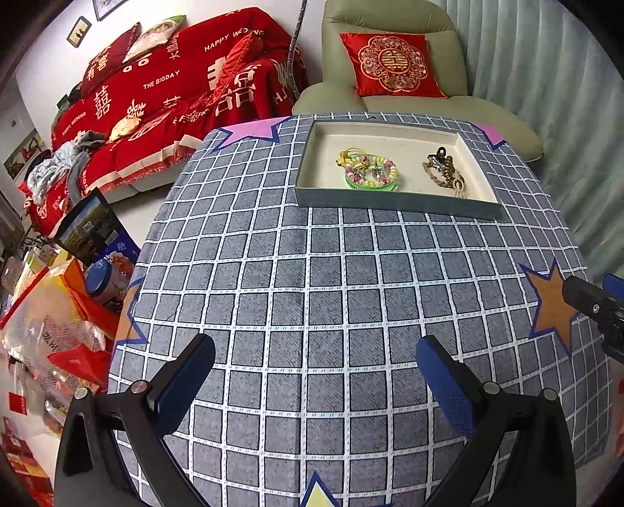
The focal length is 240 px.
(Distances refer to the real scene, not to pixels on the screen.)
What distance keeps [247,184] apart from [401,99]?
2.666 ft

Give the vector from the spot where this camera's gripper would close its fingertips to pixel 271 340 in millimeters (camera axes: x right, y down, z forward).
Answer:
(-43, 39, 99)

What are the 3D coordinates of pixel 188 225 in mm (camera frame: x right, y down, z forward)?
(-194, -63, 329)

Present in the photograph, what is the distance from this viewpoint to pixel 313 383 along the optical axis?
0.204 metres

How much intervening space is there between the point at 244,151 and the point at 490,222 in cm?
44.7

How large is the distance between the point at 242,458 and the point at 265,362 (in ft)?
0.343

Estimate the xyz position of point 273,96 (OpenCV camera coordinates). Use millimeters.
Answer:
(-155, -641, 732)

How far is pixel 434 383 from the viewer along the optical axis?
8.4cm

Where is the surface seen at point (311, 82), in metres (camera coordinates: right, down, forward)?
(-0.021, -1.193, 1.221)

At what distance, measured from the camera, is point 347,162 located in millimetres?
318

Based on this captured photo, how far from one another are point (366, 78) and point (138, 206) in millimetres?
1488

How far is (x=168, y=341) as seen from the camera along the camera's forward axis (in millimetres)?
236

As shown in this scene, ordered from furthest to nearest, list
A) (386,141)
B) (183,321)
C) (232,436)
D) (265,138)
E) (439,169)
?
1. (265,138)
2. (386,141)
3. (439,169)
4. (183,321)
5. (232,436)

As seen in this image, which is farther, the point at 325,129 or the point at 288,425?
the point at 325,129

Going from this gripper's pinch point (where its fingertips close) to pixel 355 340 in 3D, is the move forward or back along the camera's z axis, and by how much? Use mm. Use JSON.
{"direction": "forward", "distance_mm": 91}

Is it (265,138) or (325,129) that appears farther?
(265,138)

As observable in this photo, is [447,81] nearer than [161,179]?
Yes

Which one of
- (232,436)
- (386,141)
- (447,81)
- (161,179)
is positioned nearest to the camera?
(232,436)

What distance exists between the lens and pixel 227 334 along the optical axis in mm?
236

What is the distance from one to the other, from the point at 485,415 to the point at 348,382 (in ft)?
0.538

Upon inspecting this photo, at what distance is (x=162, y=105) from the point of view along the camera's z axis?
3.521ft

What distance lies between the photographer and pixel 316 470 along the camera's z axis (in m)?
0.159

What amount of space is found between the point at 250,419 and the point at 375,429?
4.56 inches

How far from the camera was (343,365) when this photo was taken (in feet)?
0.692

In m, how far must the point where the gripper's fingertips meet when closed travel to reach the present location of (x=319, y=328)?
0.105

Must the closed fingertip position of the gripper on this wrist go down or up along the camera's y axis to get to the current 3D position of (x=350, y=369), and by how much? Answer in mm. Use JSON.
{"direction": "down", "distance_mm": 60}

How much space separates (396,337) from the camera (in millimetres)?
218
